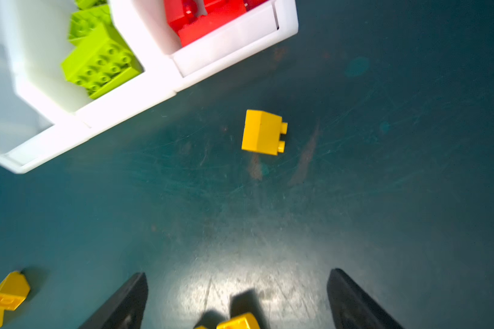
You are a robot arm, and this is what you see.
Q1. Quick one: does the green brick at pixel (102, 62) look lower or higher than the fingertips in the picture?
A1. higher

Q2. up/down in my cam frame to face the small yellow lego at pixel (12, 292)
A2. down

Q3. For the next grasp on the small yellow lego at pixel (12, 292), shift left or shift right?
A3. left

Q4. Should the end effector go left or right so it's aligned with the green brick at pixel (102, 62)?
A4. left

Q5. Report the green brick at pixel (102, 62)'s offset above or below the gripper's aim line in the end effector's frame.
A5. up 9.1 centimetres

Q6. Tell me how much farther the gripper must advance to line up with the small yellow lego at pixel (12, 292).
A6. roughly 12.0 centimetres

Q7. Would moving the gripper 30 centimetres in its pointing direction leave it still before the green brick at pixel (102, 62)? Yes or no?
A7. no

